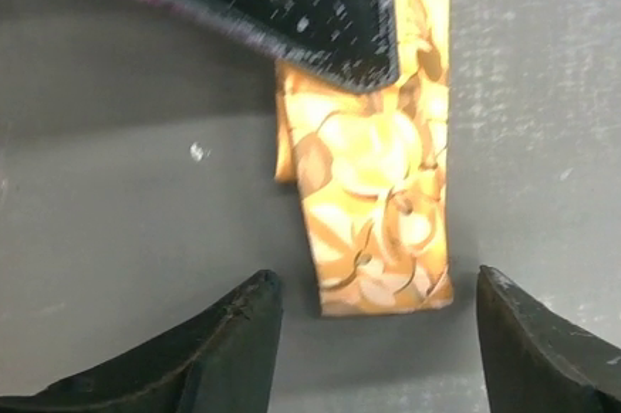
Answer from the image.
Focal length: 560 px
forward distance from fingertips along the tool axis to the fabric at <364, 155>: 0.019 metres
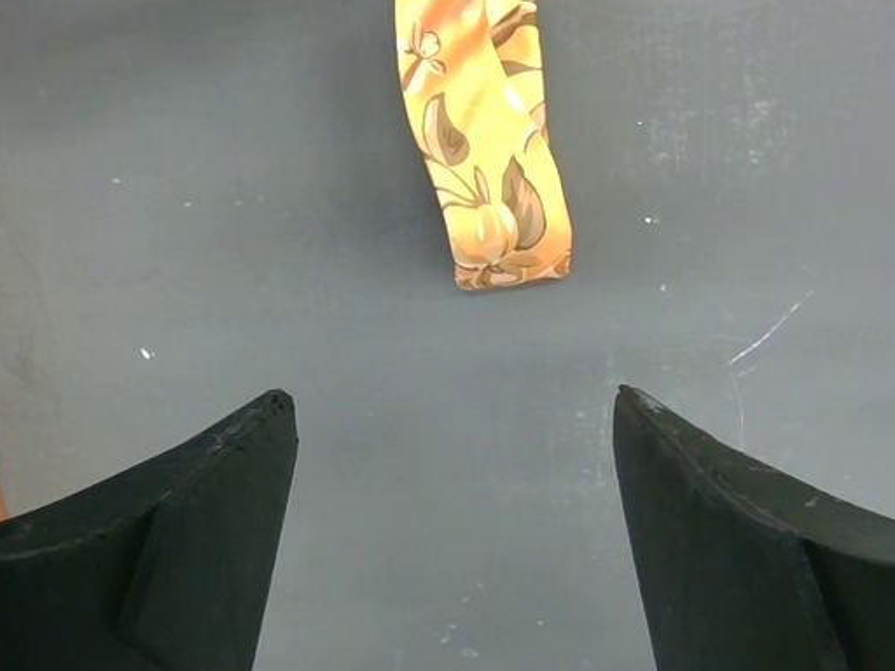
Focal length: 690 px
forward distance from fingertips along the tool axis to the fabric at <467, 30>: 0.097 metres
